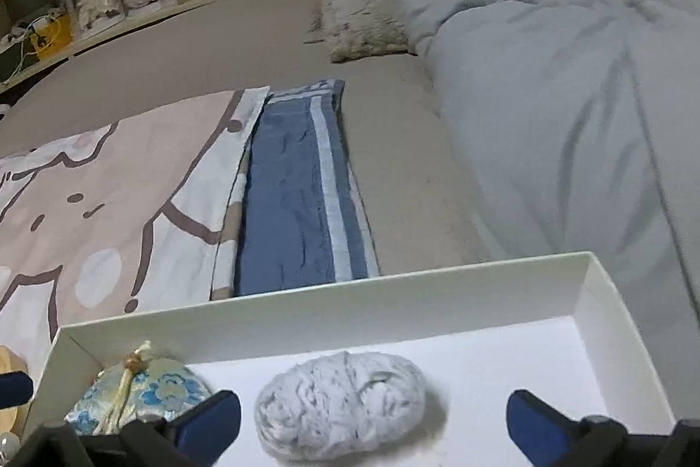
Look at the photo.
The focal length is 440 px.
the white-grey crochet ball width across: 5 cm
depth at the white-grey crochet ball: 18 cm
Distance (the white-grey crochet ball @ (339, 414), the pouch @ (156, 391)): 10 cm
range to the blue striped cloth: 33 cm
